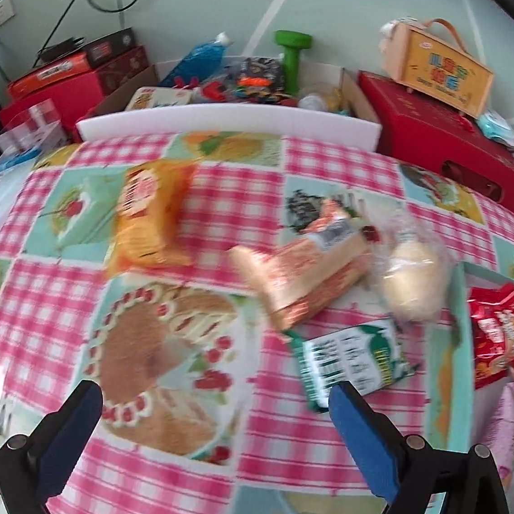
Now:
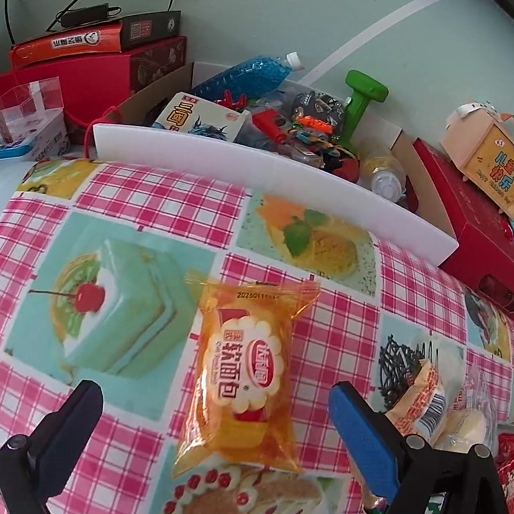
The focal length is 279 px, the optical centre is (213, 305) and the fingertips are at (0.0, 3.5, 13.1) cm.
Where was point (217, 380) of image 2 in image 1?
[123, 203]
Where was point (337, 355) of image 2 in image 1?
[240, 206]
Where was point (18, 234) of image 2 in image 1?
[32, 191]
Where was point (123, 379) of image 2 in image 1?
[90, 245]
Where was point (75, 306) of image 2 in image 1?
[66, 214]
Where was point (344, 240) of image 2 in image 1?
[251, 140]
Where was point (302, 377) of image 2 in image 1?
[204, 221]
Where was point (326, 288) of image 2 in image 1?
[230, 168]
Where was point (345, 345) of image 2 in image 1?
[249, 199]
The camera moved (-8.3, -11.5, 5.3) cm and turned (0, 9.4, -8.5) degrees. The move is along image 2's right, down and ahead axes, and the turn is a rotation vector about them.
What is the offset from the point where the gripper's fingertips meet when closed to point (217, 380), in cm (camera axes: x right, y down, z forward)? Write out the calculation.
In image 1: (123, 203)
Lens distortion: too large to triangulate
Estimated depth ≈ 11.6 cm
Right of the camera = (x − centre x) × depth ÷ focal length = (217 − 213) × 11.6 ÷ 279 = 0.2 cm
Down from the camera = (y − centre y) × depth ÷ focal length = (380 − 305) × 11.6 ÷ 279 = 3.1 cm
From the fingertips = (right, down, depth) − fingertips = (0.2, 3.1, 11.6) − (0.0, 3.5, 13.1) = (0.2, -0.4, -1.5) cm
Between the fingers? yes
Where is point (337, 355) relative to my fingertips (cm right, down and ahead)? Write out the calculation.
In image 1: (240, 206)
Lens distortion: too large to triangulate
Estimated depth ≈ 17.0 cm
Right of the camera ≈ 8.2 cm
Down from the camera ≈ 3.4 cm
From the fingertips = (right, down, depth) − fingertips = (8.2, 3.4, 17.0) − (0.0, 3.5, 13.1) = (8.2, -0.1, 3.9) cm
Between the fingers? no
